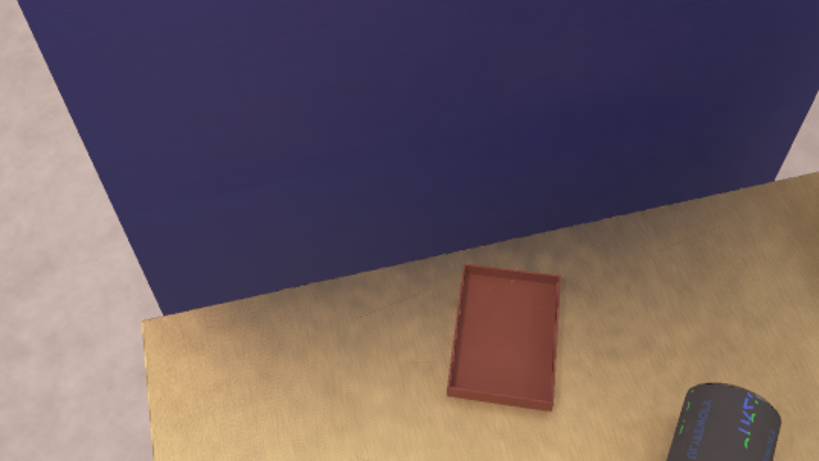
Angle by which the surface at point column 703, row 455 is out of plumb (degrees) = 65
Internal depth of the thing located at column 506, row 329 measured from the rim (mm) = 15
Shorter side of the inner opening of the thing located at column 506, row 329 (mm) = 88
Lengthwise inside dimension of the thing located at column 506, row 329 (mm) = 127
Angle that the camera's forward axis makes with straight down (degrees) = 34
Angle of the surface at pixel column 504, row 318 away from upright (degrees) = 90
